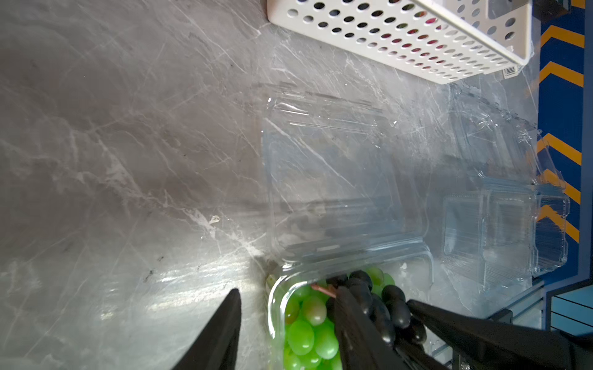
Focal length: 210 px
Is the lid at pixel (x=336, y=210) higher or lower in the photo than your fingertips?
higher
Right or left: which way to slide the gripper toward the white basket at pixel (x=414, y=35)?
right
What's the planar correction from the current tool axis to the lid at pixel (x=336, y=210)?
0.049 meters to the right and 0.035 meters down
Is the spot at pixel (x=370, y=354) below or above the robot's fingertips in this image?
below
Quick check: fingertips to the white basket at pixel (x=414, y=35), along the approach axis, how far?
0.162 meters
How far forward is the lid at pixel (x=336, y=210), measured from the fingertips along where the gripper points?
0.120 meters
